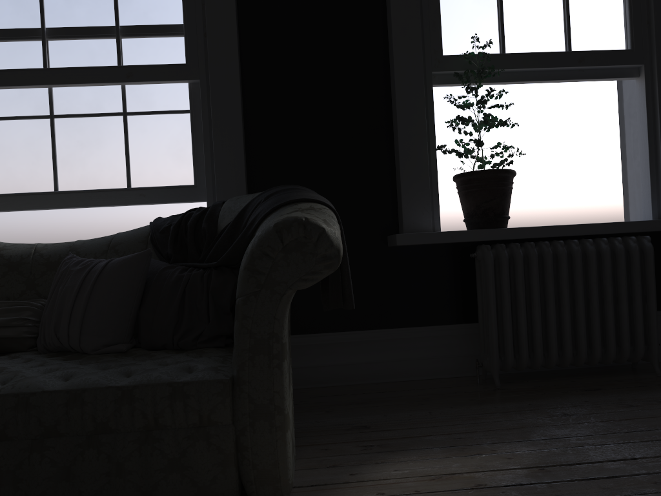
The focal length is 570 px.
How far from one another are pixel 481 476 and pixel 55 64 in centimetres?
319

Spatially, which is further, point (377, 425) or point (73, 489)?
point (377, 425)

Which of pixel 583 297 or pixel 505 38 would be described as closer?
pixel 583 297

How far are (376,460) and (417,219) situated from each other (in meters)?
1.66

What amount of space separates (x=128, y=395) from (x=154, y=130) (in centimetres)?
206

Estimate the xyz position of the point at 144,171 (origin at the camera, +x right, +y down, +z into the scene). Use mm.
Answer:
(-1126, -533, 3471)

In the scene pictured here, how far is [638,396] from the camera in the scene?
9.60 feet

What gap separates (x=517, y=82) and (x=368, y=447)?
2487 mm

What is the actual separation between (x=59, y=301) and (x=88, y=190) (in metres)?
1.16

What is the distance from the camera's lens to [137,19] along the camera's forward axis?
3.41 m

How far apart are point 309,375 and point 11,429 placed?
6.29 ft

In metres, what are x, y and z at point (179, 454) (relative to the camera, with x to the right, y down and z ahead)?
(-0.49, 0.64, 1.87)

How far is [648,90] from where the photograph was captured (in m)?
3.62

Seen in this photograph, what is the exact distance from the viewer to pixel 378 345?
3583mm

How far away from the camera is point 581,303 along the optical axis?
330 centimetres

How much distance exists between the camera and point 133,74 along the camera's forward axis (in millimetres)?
3387

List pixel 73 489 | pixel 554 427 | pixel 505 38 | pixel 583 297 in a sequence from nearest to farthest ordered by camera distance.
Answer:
pixel 73 489
pixel 554 427
pixel 583 297
pixel 505 38

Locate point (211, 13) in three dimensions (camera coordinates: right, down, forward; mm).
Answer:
(-706, -1454, 3391)

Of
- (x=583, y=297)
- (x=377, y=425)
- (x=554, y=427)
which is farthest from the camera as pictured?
(x=583, y=297)

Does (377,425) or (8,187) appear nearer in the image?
(377,425)

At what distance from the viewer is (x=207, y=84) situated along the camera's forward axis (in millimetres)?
3436

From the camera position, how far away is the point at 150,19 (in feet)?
11.2

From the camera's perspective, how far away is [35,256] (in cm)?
285
